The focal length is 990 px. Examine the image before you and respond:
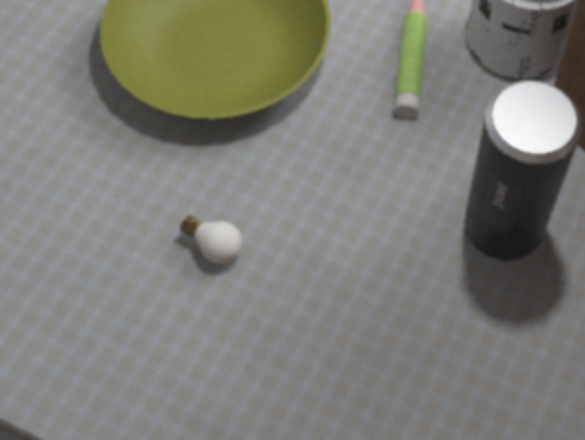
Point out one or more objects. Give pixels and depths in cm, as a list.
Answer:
- can (520,168): 52.1 cm
- marker (411,59): 68.2 cm

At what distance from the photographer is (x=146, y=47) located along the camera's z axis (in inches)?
27.95

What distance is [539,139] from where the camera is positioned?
514 millimetres

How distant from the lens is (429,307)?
61.9cm

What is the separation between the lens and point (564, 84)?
63.2 cm
